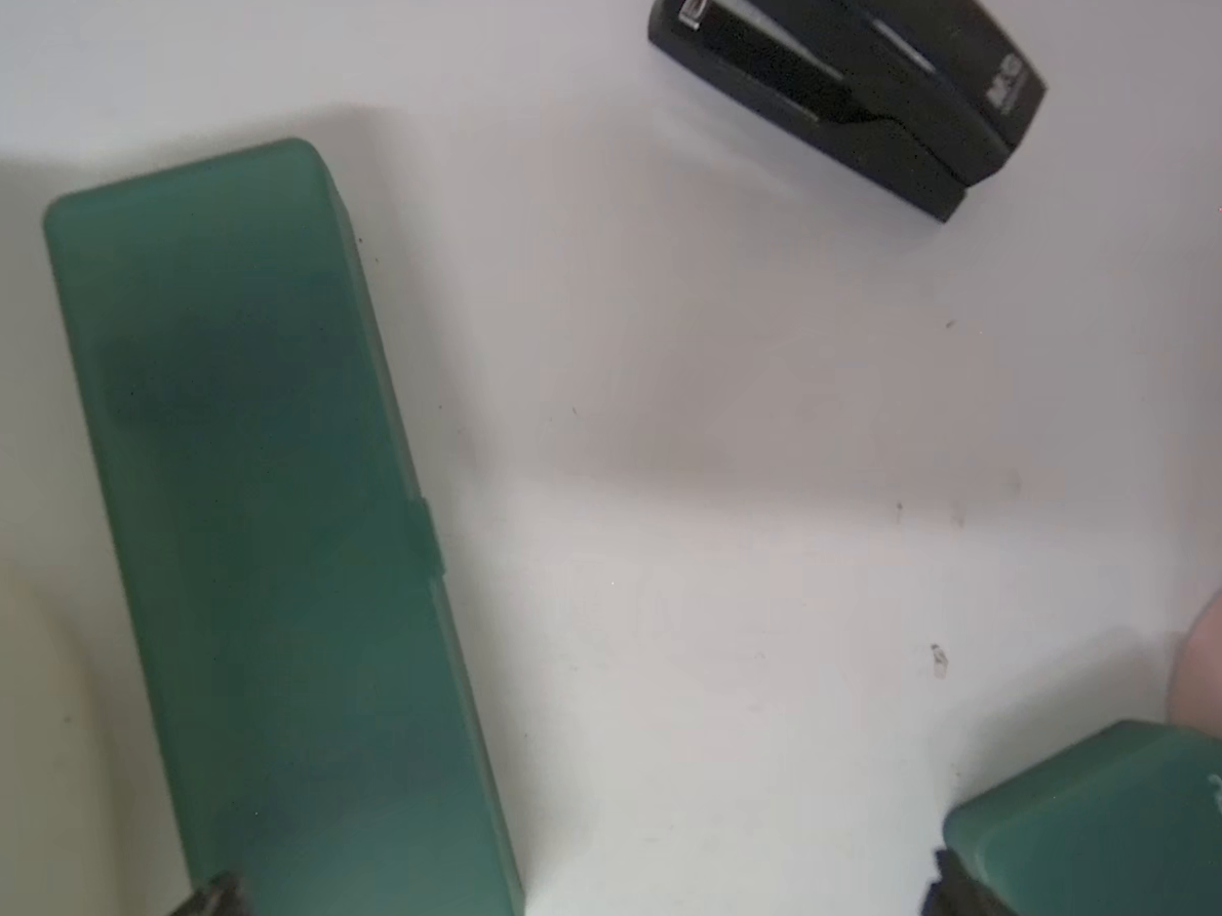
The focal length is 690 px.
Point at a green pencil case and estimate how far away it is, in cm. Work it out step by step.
Pixel: (271, 592)
Opposite edges: (136, 639), (444, 565)
Size in pixels = sqrt((444 - 136)**2 + (639 - 565)**2) = 317 px
Actual size ~ 7.3 cm
Depth = focal length * actual size / size in pixels = 690 * 7.3 / 317 = 15.9 cm
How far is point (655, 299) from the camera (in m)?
0.192
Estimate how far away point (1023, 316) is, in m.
0.203
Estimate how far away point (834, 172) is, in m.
0.201
